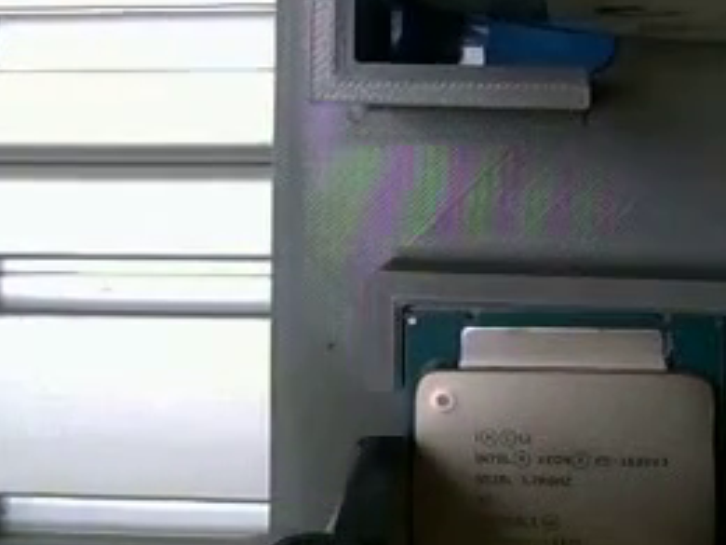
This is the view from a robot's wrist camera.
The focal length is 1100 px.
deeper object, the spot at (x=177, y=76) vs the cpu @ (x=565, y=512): The spot at (x=177, y=76).
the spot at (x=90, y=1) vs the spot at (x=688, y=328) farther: The spot at (x=90, y=1).
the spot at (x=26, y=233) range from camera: 7.4 inches.
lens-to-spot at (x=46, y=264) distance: 7.5 inches.
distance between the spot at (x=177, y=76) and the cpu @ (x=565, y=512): 3.6 inches.
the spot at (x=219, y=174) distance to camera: 7.1 inches.
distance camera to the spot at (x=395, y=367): 6.3 inches.
